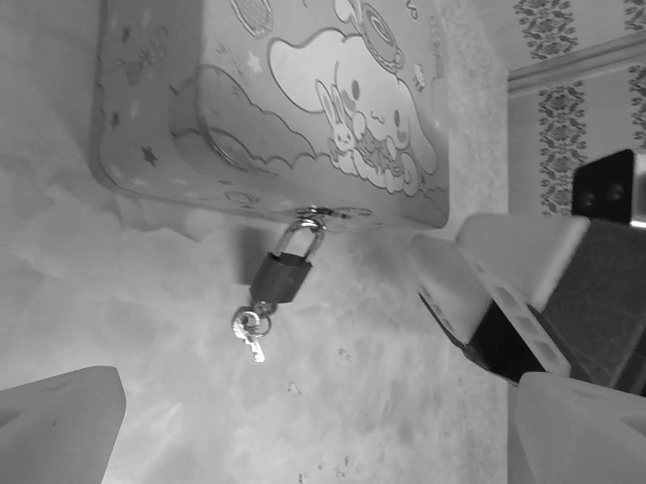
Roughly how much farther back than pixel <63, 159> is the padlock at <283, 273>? 48 millimetres
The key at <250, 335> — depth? 207 millimetres
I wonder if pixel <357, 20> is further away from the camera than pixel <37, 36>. yes
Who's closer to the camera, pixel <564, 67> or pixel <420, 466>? pixel <420, 466>
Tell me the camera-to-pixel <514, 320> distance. 146 millimetres
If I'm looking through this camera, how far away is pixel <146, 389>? 163 millimetres
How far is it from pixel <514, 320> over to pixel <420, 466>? 267 millimetres
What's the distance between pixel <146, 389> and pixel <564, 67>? 832 millimetres
